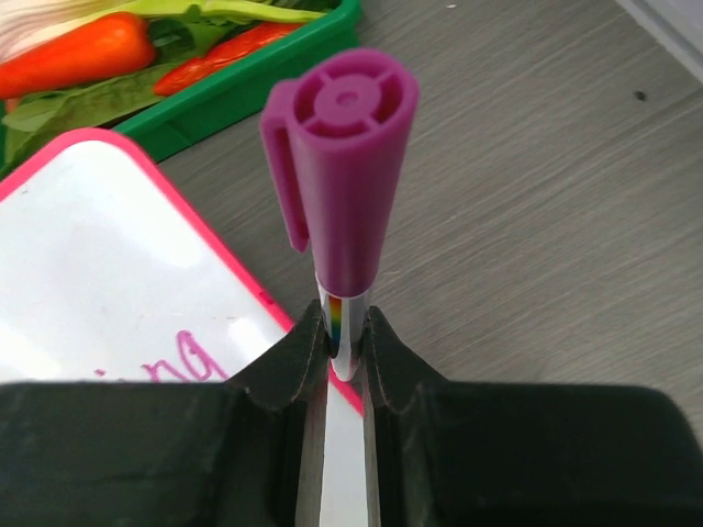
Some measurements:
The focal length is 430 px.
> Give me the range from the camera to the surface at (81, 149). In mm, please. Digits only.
185
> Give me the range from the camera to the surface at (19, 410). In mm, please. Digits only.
33
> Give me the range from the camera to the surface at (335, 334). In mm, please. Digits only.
113
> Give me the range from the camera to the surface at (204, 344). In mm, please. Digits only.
201
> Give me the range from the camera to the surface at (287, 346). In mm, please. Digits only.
102
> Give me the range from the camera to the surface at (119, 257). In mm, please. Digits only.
192
